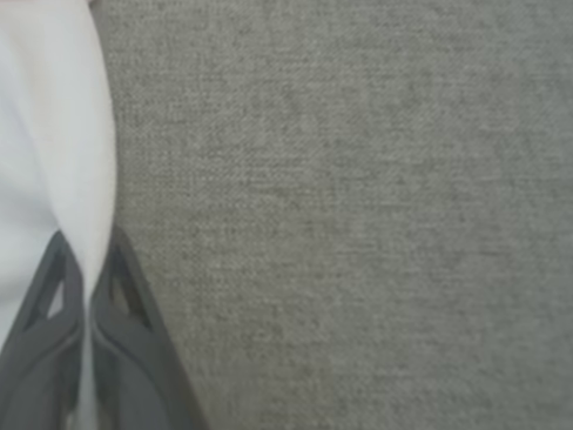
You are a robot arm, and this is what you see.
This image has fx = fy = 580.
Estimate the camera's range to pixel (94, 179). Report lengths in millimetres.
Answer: Pixel (94, 179) sits about 98 millimetres away.
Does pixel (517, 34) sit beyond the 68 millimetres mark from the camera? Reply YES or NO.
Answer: YES
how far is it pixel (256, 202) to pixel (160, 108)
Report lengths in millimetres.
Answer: My estimate is 29 millimetres.
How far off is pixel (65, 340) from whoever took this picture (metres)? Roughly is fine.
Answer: Depth: 0.07 metres.
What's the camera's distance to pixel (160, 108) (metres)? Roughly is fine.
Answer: Looks like 0.11 metres.
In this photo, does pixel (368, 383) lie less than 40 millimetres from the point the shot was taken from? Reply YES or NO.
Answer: NO
